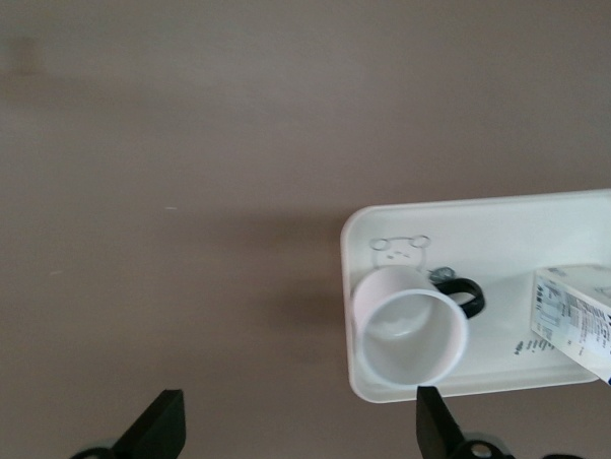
The horizontal and vertical correction to target the tray at (492, 241) is 180 millimetres right and 48 millimetres up.
To grasp the cup at (411, 330), the jaws have to slide right.
Measured from the camera, the tray at (492, 241) is 405 millimetres away.
The approach depth from the fingertips to the cup at (411, 330) is about 258 millimetres.
